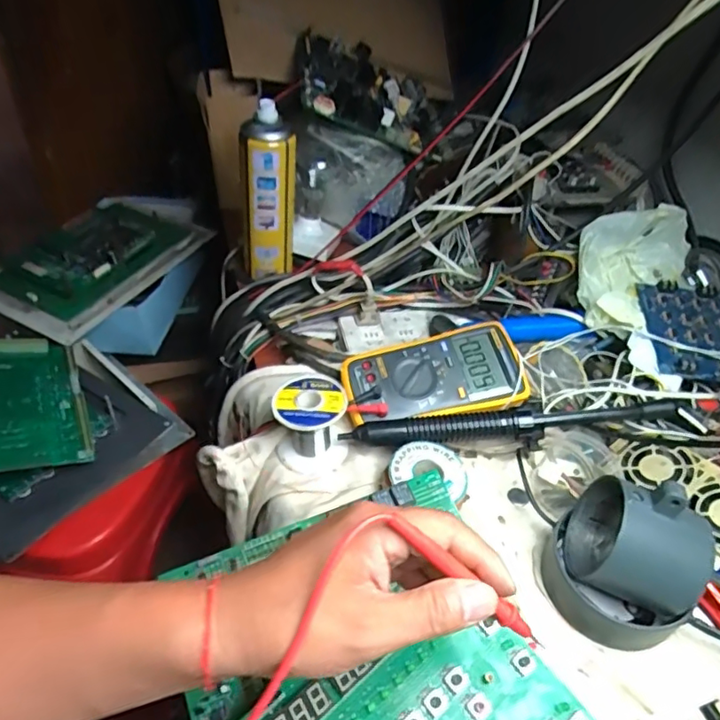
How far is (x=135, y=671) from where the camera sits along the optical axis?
0.264 meters

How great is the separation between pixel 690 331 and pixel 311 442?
41.1 centimetres

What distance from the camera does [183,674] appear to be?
0.863 ft

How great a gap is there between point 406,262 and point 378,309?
0.245ft

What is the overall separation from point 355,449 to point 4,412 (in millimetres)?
411

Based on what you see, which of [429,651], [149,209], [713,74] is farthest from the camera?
[149,209]

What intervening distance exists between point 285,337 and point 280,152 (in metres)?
0.206

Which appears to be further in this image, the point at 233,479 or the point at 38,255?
the point at 38,255

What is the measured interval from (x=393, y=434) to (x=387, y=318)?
7.95 inches

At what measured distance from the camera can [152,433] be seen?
713 mm

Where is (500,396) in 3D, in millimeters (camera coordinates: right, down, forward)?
(137, 36, 553)

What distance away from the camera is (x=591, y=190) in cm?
69.7

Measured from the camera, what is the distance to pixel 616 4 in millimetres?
542

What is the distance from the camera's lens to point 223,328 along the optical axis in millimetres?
699

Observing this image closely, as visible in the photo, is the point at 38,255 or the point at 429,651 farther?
the point at 38,255

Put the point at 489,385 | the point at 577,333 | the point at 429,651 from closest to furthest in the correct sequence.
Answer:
the point at 429,651, the point at 489,385, the point at 577,333

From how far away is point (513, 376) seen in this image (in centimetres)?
56.2

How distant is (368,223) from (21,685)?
2.113 ft

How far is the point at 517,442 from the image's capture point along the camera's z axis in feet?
1.733

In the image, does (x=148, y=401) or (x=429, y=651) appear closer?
(x=429, y=651)

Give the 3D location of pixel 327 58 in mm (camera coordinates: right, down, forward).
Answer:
(-47, -434, 820)

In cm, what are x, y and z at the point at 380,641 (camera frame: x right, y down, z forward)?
(0.9, 12.3, 24.9)

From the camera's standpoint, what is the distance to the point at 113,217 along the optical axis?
913 mm
